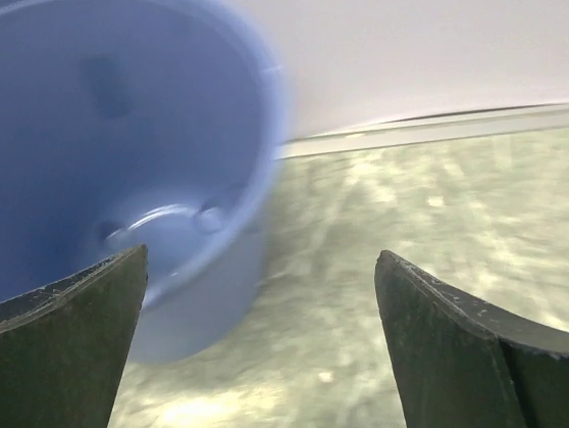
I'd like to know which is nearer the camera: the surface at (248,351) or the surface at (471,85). surface at (248,351)
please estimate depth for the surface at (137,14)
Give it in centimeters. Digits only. 27.8
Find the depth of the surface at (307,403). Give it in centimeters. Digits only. 39.9
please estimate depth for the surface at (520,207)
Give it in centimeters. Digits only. 50.6
